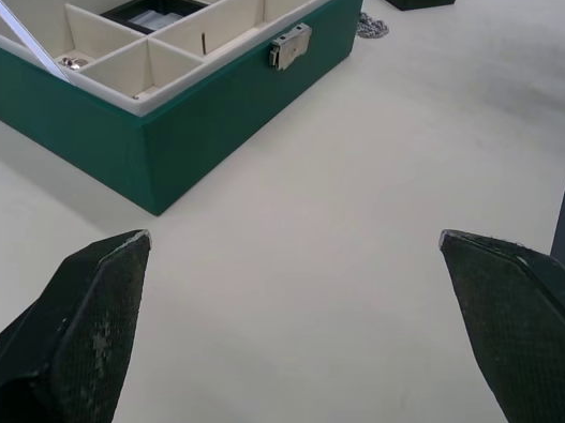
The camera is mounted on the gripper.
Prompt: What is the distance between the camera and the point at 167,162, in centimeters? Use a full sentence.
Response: Seen from the camera, the point at 167,162 lies at a depth of 20.0 centimeters.

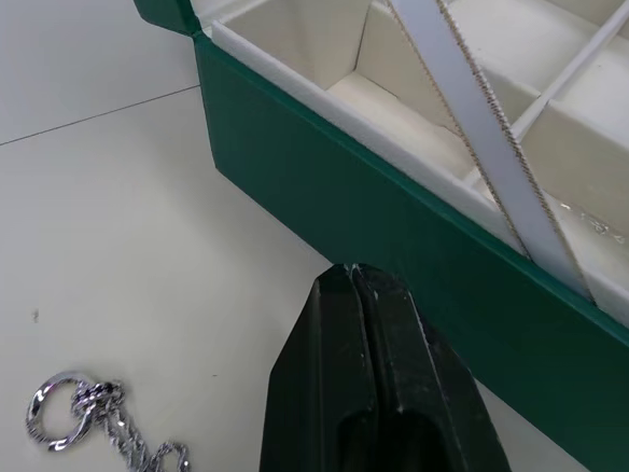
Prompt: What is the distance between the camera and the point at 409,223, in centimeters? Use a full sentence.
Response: Seen from the camera, the point at 409,223 lies at a depth of 11.2 centimeters.

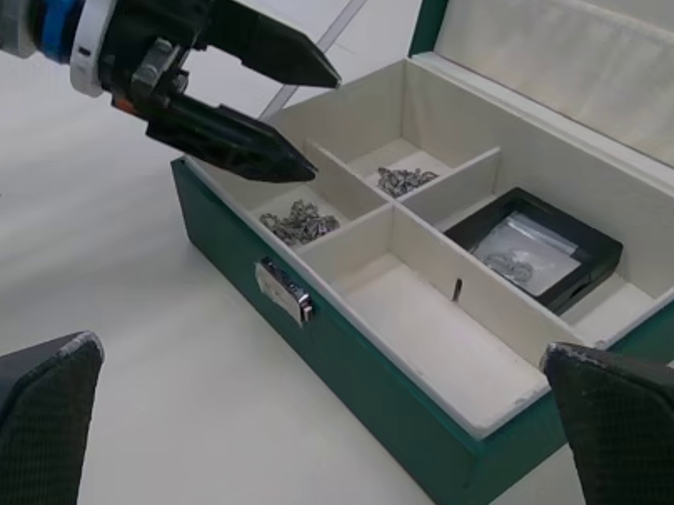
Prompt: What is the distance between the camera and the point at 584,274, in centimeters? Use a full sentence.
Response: Seen from the camera, the point at 584,274 lies at a depth of 33.5 centimeters.

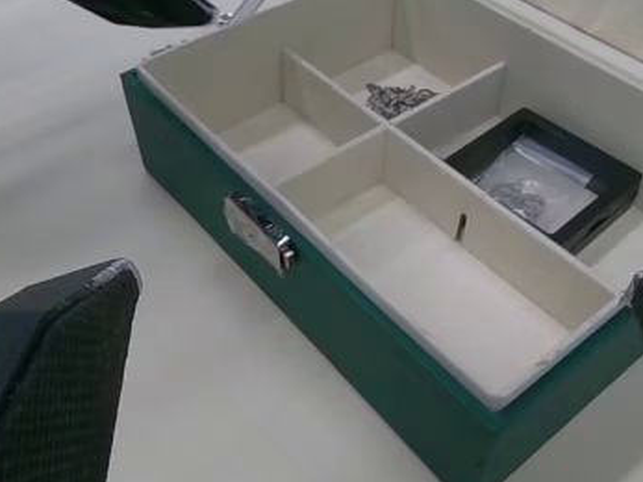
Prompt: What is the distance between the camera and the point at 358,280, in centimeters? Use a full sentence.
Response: Seen from the camera, the point at 358,280 lies at a depth of 24.1 centimeters.

